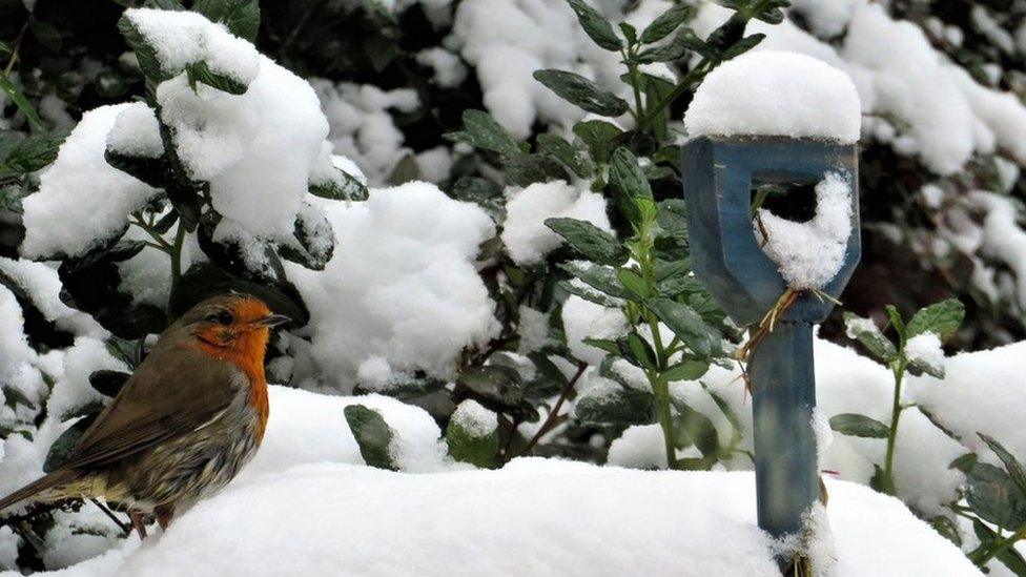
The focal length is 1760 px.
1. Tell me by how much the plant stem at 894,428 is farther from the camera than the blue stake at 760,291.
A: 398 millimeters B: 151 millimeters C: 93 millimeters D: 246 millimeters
D
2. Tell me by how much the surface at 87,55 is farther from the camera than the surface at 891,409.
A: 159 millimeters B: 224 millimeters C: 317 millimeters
C
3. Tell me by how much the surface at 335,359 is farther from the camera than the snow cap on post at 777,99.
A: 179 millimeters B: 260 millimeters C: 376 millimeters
C
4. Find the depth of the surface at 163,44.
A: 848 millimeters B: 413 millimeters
A
